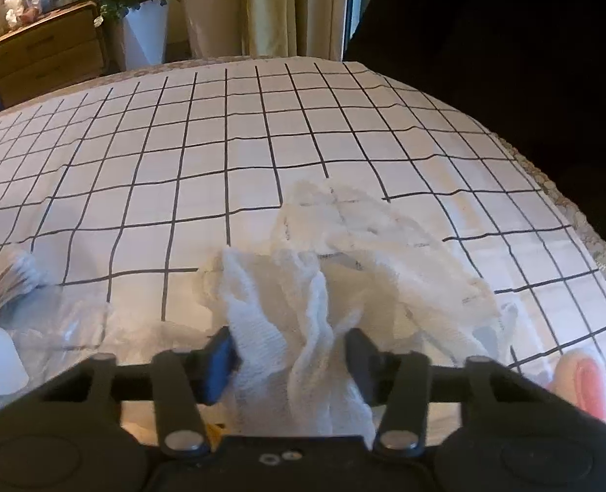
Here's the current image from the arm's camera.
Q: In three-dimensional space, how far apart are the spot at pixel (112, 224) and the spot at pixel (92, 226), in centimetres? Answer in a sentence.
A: Taking depth into account, the spot at pixel (112, 224) and the spot at pixel (92, 226) are 1.7 centimetres apart.
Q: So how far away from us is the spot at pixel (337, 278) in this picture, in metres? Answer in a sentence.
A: From the lens, the spot at pixel (337, 278) is about 0.161 metres away.
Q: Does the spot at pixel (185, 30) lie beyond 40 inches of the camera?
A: yep
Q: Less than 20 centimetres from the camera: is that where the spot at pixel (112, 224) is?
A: nope
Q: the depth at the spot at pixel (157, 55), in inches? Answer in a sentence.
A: Measured from the camera, the spot at pixel (157, 55) is 56.2 inches away.
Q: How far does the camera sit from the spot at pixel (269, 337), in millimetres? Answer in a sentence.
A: From the viewpoint of this photo, the spot at pixel (269, 337) is 131 millimetres away.
